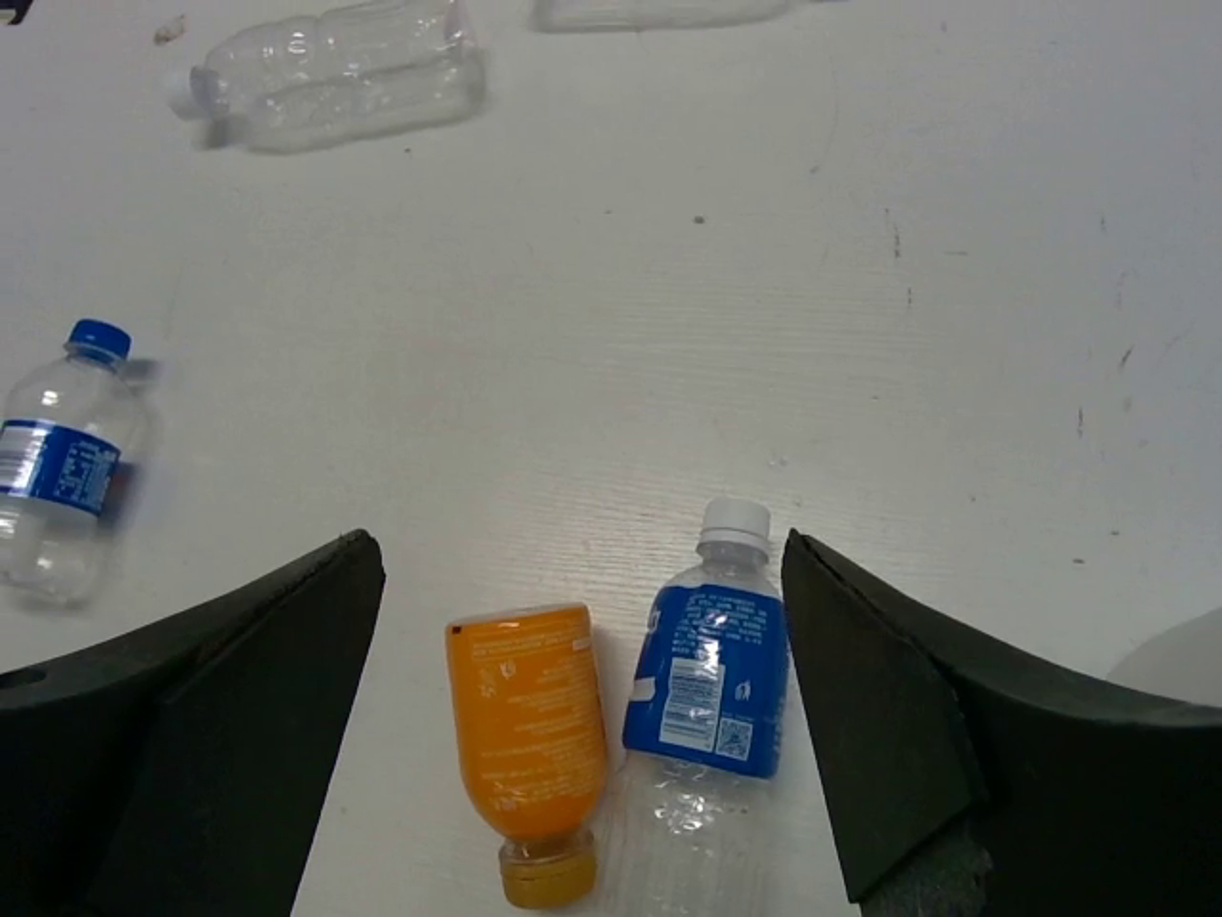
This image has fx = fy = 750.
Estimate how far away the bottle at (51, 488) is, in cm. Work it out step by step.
Actual size ≈ 15.5 cm
Opposite edges: (23, 587), (100, 321)
Size in pixels = √((100 − 23)² + (587 − 321)²) = 277 px
Distance = focal length × actual size ÷ size in pixels = 750 × 15.5 ÷ 277 = 42.0 cm
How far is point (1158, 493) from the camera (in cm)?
34.3
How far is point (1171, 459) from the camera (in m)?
0.347
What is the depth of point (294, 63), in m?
0.544
